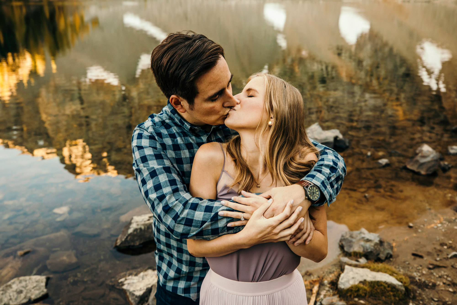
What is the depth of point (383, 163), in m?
6.89
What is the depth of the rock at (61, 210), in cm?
600.4
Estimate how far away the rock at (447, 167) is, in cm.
659.4
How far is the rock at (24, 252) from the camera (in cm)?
494.5
